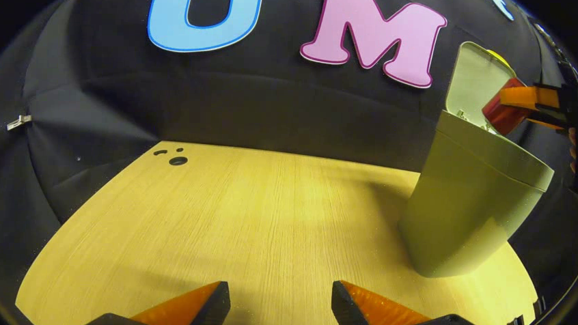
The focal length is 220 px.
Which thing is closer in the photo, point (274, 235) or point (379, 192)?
point (274, 235)

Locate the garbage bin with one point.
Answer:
[464,210]

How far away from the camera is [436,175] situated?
315 mm

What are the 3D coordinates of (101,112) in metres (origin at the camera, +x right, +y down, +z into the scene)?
(-0.605, -0.218, 0.506)

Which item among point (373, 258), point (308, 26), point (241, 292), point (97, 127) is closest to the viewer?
point (241, 292)

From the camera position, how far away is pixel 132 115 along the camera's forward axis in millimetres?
568

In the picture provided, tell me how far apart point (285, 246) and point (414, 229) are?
0.247 metres

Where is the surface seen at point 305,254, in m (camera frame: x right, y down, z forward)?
(0.029, 0.168, 0.325)

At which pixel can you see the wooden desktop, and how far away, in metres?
(263, 224), 0.383 metres

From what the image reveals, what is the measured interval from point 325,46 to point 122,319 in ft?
1.927

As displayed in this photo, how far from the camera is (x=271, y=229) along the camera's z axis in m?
0.372

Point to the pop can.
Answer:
(501, 113)

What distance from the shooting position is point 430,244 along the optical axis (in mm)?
285

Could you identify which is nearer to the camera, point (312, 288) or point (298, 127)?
point (312, 288)

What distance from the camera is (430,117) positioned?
533 mm

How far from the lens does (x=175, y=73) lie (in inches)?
19.58

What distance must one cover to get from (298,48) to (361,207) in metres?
0.452

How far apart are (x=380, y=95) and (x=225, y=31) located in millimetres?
430

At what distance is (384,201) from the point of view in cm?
51.2

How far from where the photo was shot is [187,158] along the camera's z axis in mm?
599
